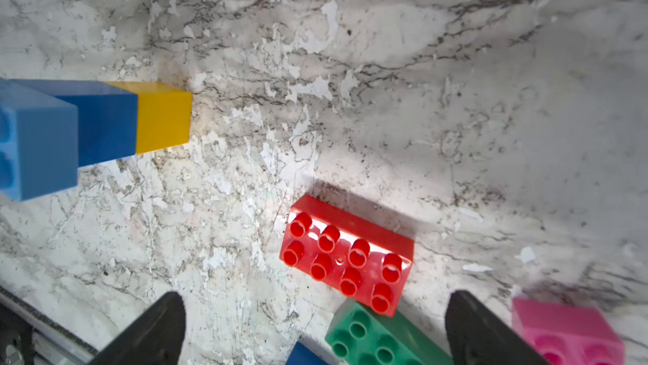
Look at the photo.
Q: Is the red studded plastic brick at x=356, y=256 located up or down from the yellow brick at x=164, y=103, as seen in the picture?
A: down
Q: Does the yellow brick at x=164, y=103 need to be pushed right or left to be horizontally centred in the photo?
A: right
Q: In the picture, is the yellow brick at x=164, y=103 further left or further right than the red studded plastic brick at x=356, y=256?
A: left
